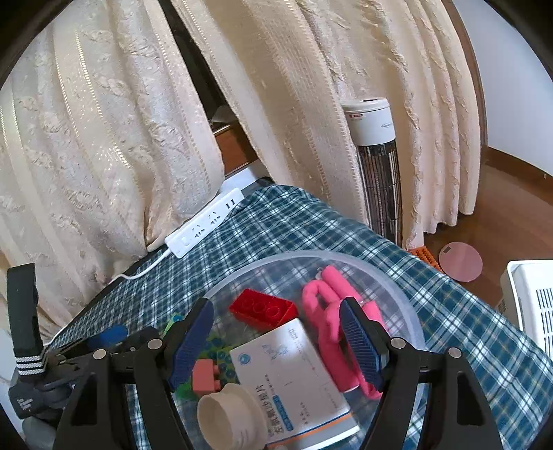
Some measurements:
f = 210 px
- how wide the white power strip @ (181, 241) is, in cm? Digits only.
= 4.5
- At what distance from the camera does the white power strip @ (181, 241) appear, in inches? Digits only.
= 15.1
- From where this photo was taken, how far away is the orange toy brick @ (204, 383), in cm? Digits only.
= 14.3
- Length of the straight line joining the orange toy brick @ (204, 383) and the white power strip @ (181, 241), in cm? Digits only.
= 29.6
